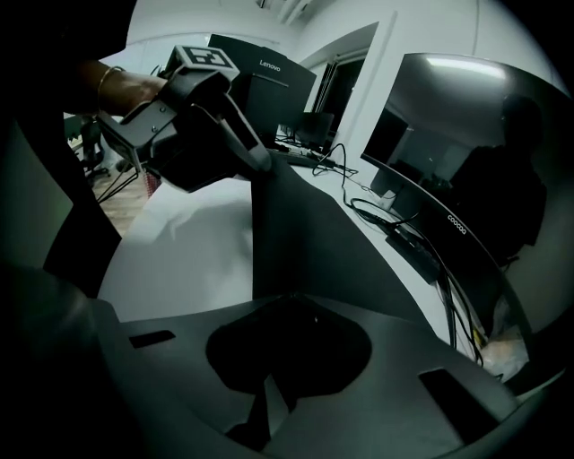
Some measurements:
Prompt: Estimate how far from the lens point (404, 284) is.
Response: About 16.9 cm.

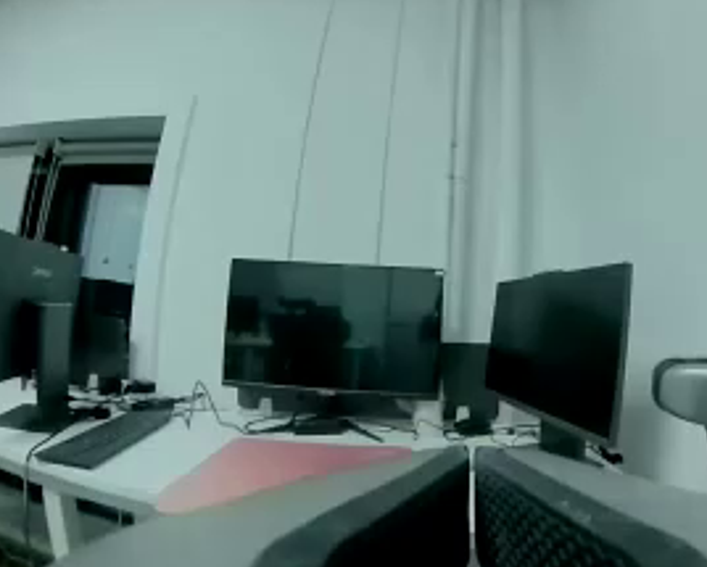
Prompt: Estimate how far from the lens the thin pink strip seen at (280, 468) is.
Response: About 82.4 cm.

